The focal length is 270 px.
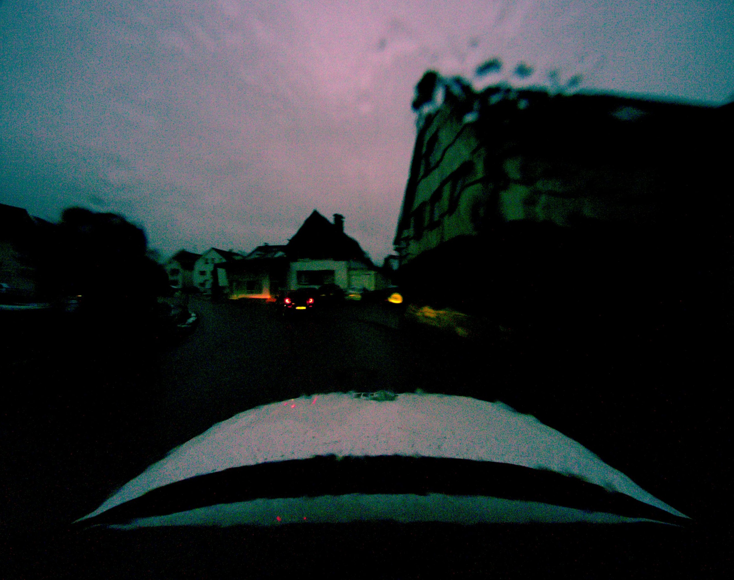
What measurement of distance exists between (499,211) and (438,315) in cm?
412

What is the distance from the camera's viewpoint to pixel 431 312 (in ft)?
33.4

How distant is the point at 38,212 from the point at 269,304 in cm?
2509

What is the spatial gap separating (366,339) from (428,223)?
5226mm

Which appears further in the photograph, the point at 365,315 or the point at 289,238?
the point at 289,238

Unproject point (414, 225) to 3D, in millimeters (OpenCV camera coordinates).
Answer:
(1965, -2875, 12656)

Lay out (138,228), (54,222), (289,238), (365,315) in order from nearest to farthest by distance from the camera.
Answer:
(54,222) < (138,228) < (365,315) < (289,238)

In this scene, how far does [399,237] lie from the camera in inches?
1062

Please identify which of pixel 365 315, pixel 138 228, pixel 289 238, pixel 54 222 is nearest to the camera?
pixel 54 222

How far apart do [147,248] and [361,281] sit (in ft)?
68.6

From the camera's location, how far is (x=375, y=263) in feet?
94.0

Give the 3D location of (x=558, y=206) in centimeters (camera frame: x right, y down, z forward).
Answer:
(454, -196, 668)

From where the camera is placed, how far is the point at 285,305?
15.0 m

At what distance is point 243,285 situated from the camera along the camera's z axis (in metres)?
34.1

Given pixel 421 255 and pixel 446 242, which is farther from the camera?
pixel 421 255

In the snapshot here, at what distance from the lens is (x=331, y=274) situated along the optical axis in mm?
29587

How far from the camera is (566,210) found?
6687mm

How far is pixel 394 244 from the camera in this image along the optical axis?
27.6m

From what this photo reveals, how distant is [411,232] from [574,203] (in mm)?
7048

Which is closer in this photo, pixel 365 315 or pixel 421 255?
pixel 421 255

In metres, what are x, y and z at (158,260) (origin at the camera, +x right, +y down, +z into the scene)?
(-7.28, -0.94, 9.36)

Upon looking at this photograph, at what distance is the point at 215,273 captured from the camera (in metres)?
37.6

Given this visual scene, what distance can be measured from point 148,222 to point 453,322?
10.3 meters
